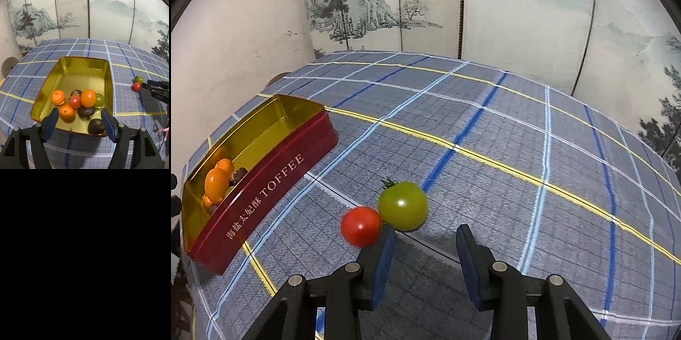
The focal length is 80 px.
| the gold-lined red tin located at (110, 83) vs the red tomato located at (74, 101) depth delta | 33 mm |
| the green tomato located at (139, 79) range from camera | 235 mm |
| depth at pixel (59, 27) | 889 mm |
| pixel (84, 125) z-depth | 173 mm |
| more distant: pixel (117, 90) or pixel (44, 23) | pixel (44, 23) |
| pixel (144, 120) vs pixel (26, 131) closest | pixel (26, 131) |
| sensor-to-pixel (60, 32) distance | 945 mm |
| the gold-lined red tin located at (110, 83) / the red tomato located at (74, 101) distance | 108 mm |
